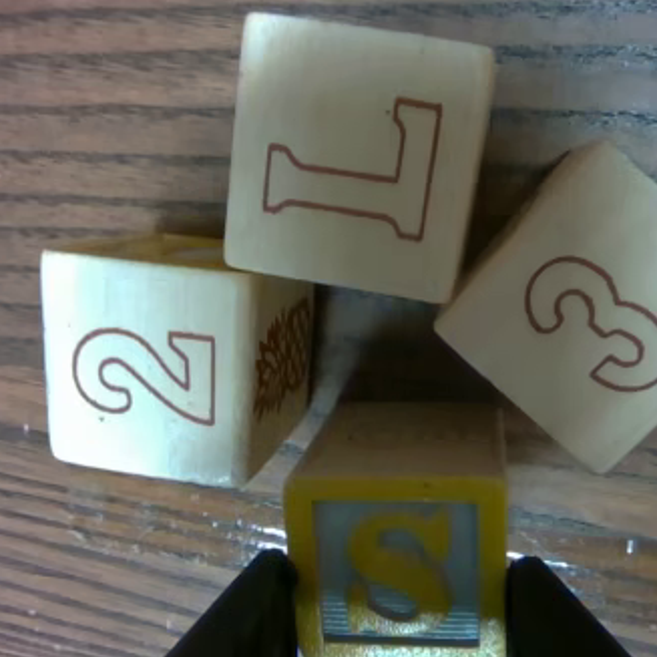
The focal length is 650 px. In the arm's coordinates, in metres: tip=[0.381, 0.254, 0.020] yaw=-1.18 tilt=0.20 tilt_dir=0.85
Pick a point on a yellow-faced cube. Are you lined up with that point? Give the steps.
Yellow-faced cube: pixel (394, 485)
Going straight down, the gripper lands at: (417, 588)
Gap right in the picture ≈ -0.003 m
Gap up in the picture ≈ 0.020 m
Picture right, in the arm's axes = (cos(yaw), sin(yaw)) = (cos(-1.18), sin(-1.18)) = (0.381, -0.925)
Picture up, in the arm's axes = (-sin(yaw), cos(yaw)) = (0.925, 0.381)
Move = gap right * picture right + gap up * picture up = -0.003 * (0.381, -0.925) + 0.020 * (0.925, 0.381) = (0.017, 0.010) m
Target = tip + move = (0.381, 0.254) + (0.017, 0.010) = (0.398, 0.264) m
Distance to move = sqrt(0.017^2 + 0.010^2) = 0.01972 m
Lined up (within 0.02 m)? 0.01972 < 0.02, so yes
